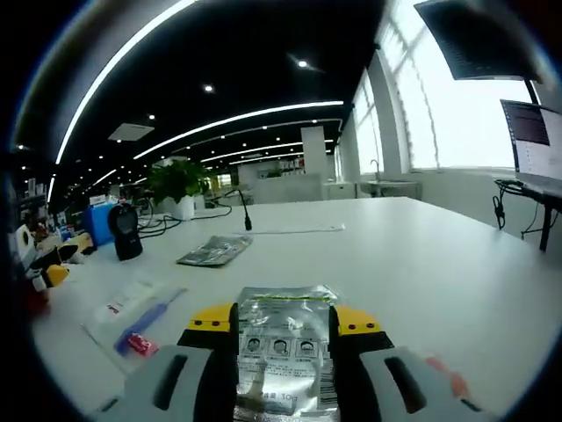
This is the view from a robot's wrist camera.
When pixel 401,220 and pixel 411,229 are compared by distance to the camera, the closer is pixel 411,229.
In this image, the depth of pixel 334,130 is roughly 5162 mm.
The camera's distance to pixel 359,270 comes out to 244 mm.
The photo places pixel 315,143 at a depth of 5113 mm.
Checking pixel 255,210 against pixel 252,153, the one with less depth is pixel 255,210.
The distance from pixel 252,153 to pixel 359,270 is 5242 mm.
